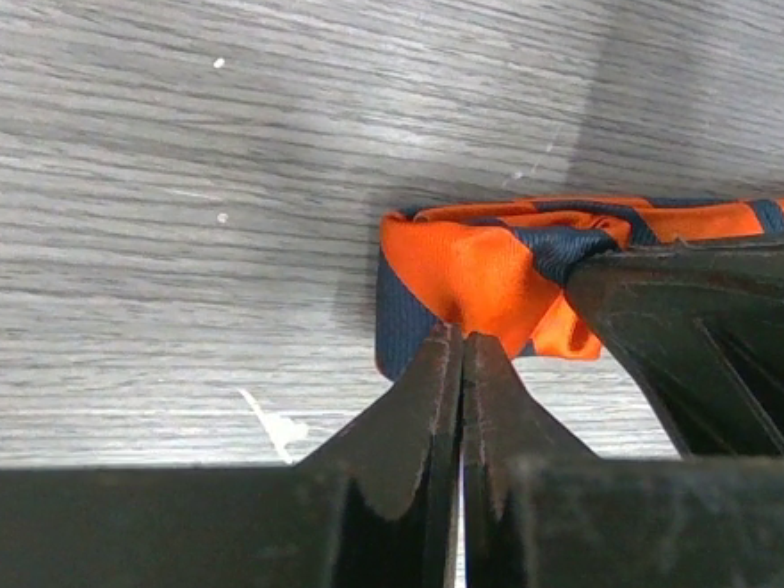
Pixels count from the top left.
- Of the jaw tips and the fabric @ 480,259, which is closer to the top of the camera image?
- The fabric @ 480,259.
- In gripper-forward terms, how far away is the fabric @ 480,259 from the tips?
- About 17 millimeters.
